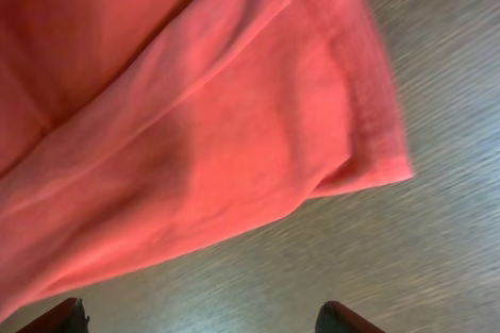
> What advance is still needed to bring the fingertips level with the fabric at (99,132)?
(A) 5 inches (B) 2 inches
(A)
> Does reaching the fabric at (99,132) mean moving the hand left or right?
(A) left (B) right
(A)
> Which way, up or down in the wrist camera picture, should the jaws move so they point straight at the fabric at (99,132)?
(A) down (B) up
(B)
